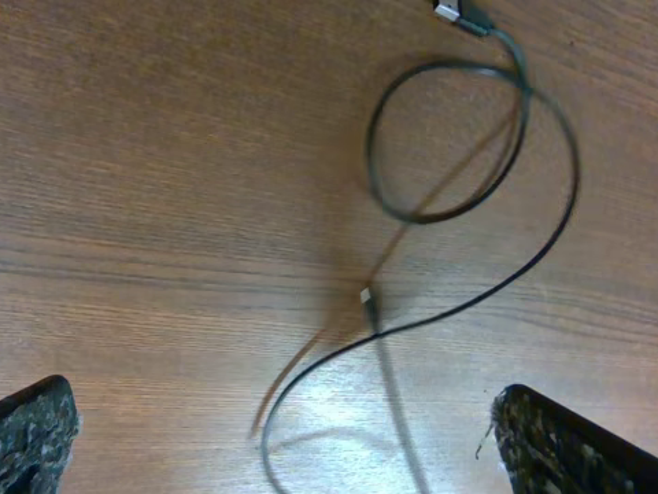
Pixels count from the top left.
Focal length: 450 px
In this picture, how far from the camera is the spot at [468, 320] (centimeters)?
Roughly 31.6 cm from the viewpoint.
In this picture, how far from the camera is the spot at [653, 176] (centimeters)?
Roughly 32.7 cm from the viewpoint.
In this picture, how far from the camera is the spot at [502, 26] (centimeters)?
Roughly 24.1 cm from the viewpoint.
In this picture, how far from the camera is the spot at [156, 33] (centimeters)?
Roughly 18.3 cm from the viewpoint.
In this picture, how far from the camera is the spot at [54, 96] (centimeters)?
Roughly 17.8 cm from the viewpoint.
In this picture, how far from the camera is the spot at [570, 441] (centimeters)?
Roughly 7.8 cm from the viewpoint.
